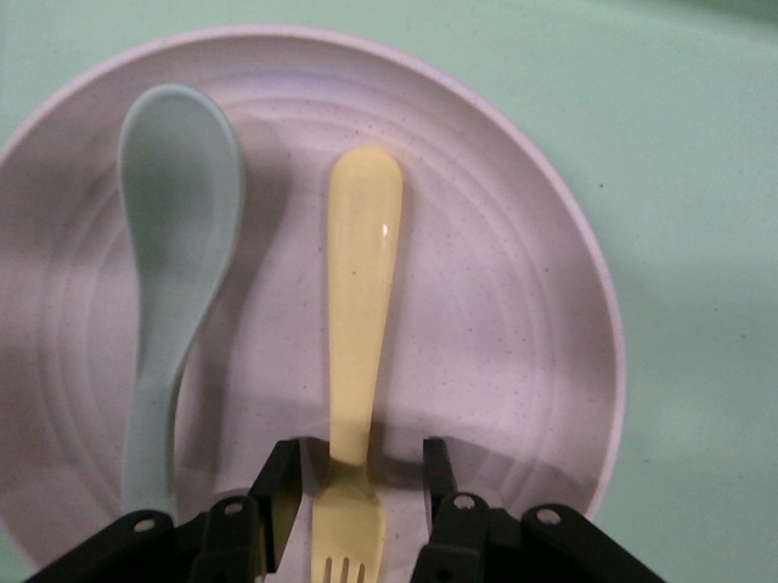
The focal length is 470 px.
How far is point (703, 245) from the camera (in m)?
0.145
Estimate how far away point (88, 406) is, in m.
0.159
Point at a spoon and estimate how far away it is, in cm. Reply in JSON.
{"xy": [179, 151], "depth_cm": 13.2}
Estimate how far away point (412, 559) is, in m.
0.164
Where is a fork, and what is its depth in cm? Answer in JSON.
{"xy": [366, 181], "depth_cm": 13.8}
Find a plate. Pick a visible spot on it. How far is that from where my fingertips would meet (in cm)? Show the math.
Where the fingertips would meet: pixel (360, 464), depth ~ 16.4 cm
Plate: pixel (503, 358), depth ~ 15.2 cm
Forward = object depth - fingertip depth = 15.2 - 16.4 = -1.2 cm
Right of the fingertips ~ 4.7 cm
Down from the fingertips ~ -3.9 cm
Straight-line distance = sqrt(forward**2 + right**2 + down**2) = sqrt((-1.2)**2 + 4.7**2 + (-3.9)**2) = 6.2 cm
